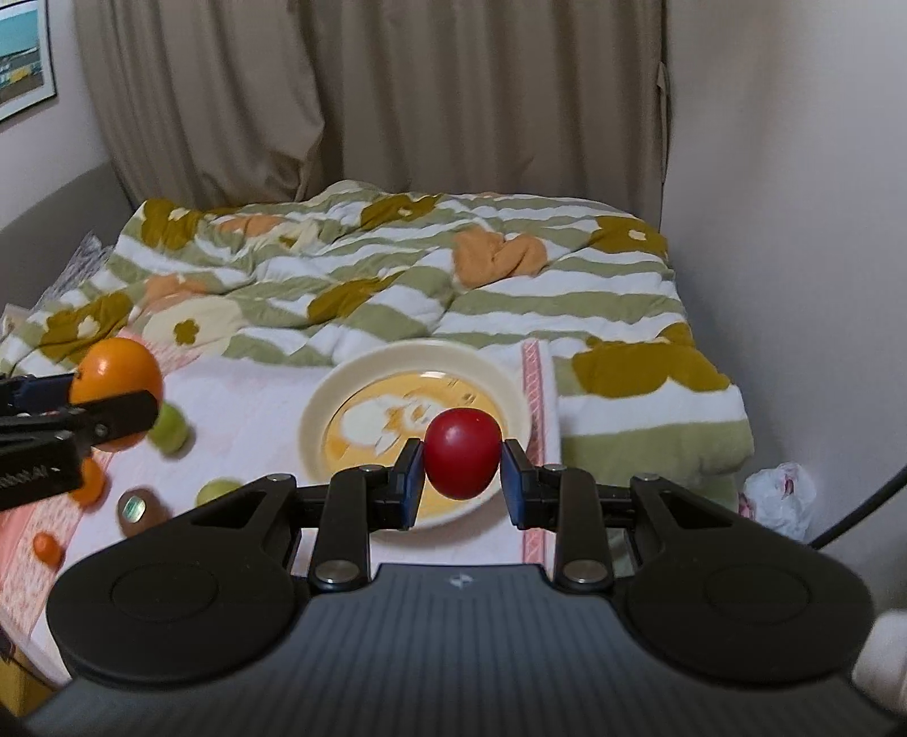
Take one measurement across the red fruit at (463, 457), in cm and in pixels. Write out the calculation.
True span ≈ 3.2 cm
Opposite edges: (463, 407), (463, 500)
Span in the image = 500 − 407 = 93 px
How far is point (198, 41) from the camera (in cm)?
95.4
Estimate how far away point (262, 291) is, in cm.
93.8
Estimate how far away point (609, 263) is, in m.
0.908
